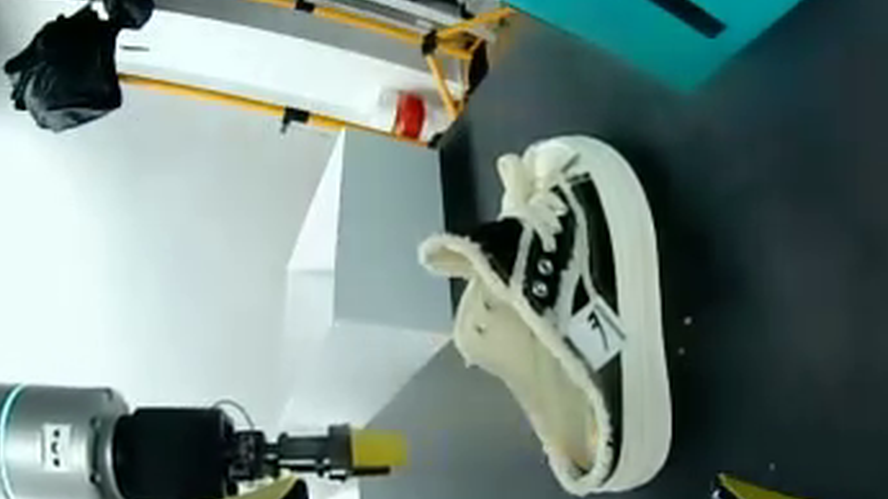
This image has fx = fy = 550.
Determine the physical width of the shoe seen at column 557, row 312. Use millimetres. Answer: Maybe 135 millimetres.
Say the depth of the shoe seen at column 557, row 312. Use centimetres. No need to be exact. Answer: The shoe seen at column 557, row 312 sits about 32 centimetres away.
